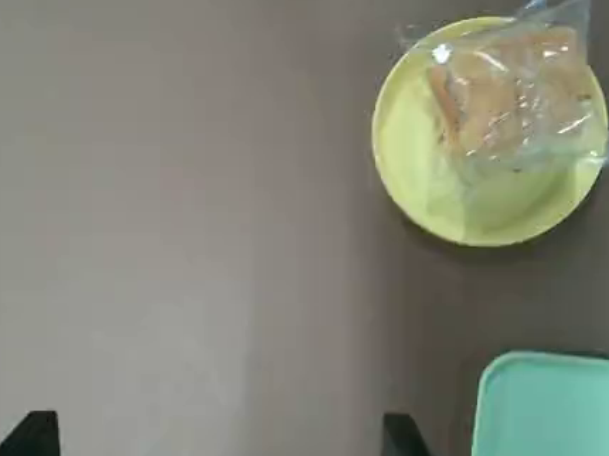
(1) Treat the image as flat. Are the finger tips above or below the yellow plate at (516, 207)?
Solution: Below
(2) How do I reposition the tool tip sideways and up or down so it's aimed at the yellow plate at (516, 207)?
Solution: Right by 22.5 cm; up by 4.1 cm
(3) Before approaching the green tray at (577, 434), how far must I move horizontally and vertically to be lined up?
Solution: Right by 27.8 cm; down by 14.9 cm
